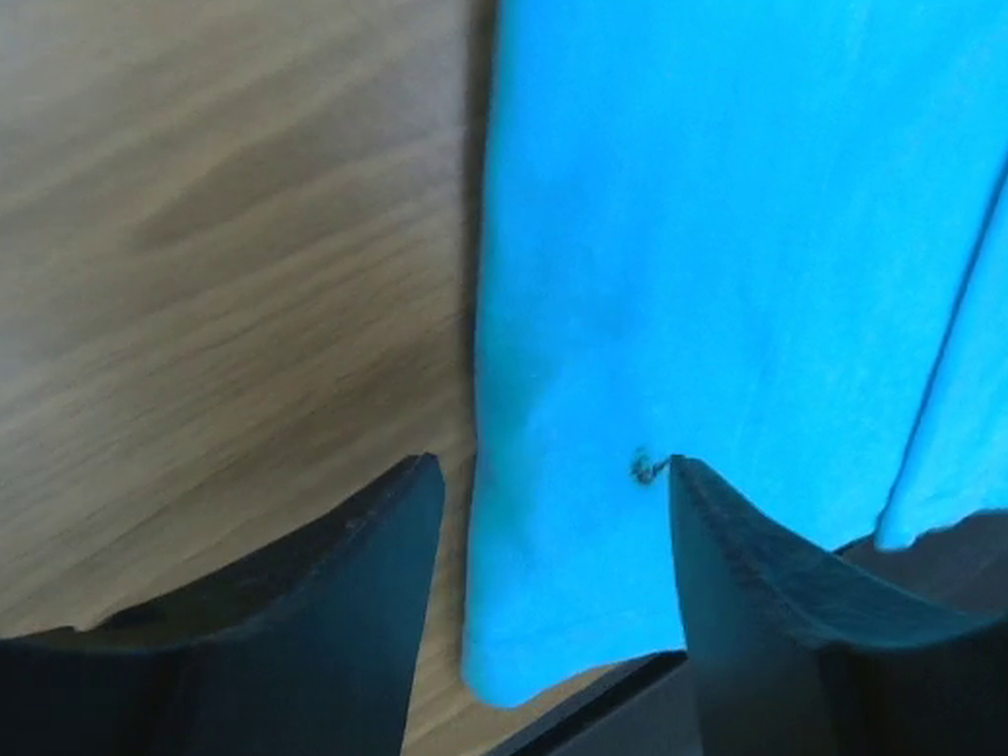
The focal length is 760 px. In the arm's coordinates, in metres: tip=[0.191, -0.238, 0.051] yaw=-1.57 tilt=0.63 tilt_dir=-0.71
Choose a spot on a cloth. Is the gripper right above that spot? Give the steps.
Cloth: at (836, 173)
Where the gripper would land: (497, 404)
Gap right in the image ≈ 0.096 m
Gap up in the image ≈ 0.045 m
Image right, in the arm's axes = (cos(yaw), sin(yaw)) = (cos(-1.57), sin(-1.57)) = (0.001, -1.000)
Image up, in the arm's axes = (-sin(yaw), cos(yaw)) = (1.000, 0.001)
Move = gap right * image right + gap up * image up = 0.096 * (0.001, -1.000) + 0.045 * (1.000, 0.001) = (0.045, -0.096) m
Target = tip + move = (0.191, -0.238) + (0.045, -0.096) = (0.236, -0.334) m
Distance to move = sqrt(0.045^2 + (-0.096)^2) = 0.106 m
Lined up (within 0.02 m)? 0.106 >= 0.02, so no
